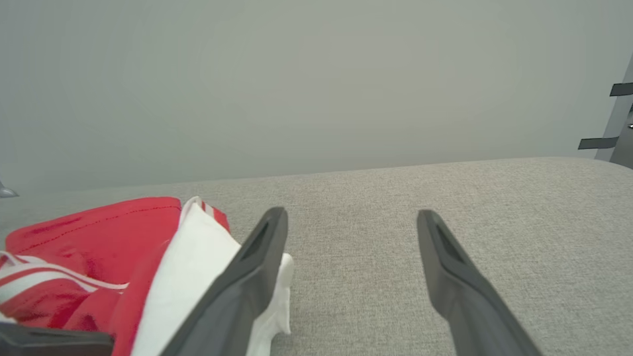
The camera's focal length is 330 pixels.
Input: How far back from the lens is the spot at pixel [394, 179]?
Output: about 13.5in
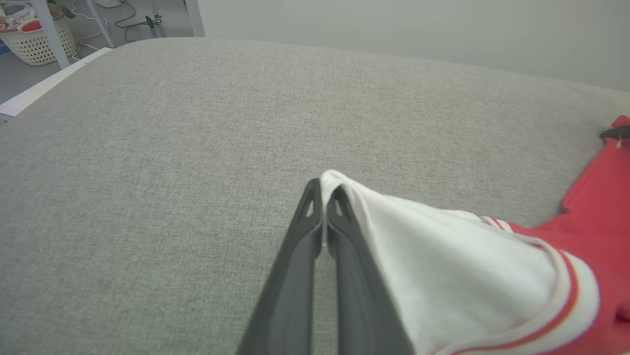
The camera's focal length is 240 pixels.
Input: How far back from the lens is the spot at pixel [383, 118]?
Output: about 8.8in
